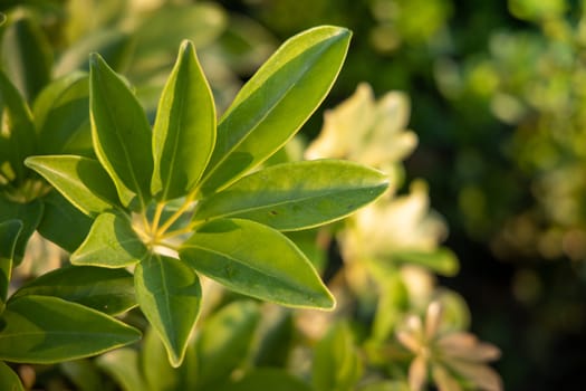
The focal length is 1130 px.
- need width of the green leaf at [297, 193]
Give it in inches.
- about 1 in
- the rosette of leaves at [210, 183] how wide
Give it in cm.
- about 15 cm
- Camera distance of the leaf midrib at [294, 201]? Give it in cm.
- about 50 cm
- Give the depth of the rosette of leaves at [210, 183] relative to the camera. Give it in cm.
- about 51 cm
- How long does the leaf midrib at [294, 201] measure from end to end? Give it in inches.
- about 3 in
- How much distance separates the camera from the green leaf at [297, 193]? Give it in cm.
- about 50 cm
